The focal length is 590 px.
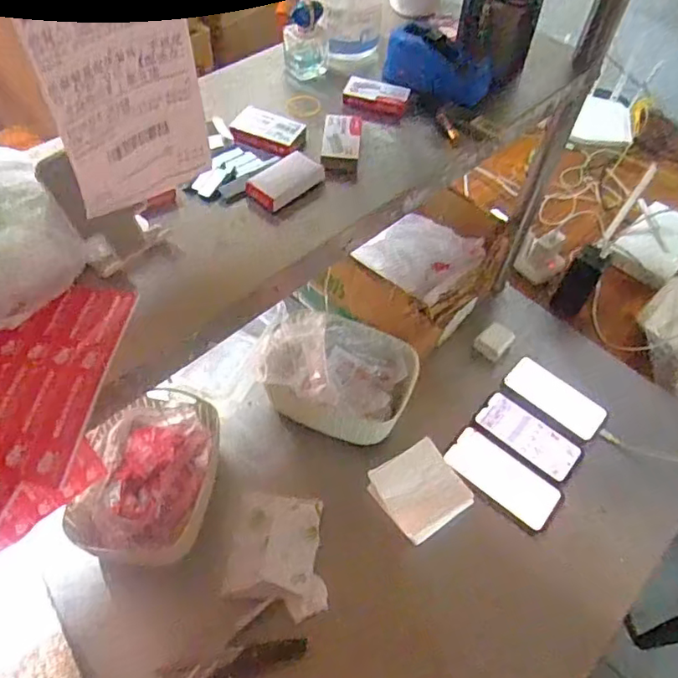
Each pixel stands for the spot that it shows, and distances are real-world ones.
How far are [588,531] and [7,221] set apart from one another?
0.776m

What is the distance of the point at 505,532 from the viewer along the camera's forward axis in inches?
31.42

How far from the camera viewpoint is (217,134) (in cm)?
57.6

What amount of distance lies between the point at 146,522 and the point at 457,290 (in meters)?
0.490

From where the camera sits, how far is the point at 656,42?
122.9 centimetres

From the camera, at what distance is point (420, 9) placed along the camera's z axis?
0.765 metres

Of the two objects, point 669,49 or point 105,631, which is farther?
point 669,49

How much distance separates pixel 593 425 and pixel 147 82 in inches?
31.06

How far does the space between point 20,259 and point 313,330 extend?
0.437 meters

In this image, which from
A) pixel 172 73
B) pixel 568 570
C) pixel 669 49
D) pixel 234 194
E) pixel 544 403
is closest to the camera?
pixel 172 73

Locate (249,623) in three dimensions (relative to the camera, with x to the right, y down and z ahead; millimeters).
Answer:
(-102, 321, 667)

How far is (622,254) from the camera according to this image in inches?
41.34

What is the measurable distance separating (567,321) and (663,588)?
0.739 meters

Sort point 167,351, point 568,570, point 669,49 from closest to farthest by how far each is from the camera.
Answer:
point 167,351 < point 568,570 < point 669,49

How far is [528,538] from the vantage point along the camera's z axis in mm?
788

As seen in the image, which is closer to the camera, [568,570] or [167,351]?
[167,351]

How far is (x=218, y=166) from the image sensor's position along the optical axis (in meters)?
0.554

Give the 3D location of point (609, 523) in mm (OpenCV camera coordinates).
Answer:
(374, 255, 815)

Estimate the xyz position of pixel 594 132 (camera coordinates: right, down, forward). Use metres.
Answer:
(0.594, -0.479, 1.369)

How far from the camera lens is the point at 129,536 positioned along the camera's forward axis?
668 mm

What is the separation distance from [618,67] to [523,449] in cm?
92.3

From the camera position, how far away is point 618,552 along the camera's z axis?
0.803 meters

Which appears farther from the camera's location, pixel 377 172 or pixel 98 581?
pixel 98 581
